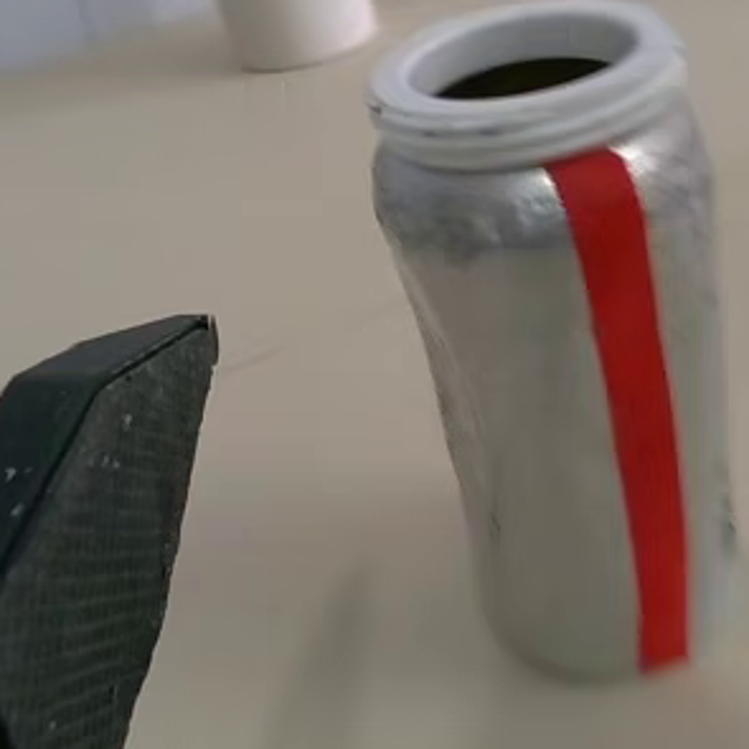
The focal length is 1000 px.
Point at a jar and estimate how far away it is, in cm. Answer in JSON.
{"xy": [562, 366], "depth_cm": 14.4}
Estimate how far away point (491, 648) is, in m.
0.19
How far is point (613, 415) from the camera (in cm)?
14.9
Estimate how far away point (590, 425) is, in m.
0.15
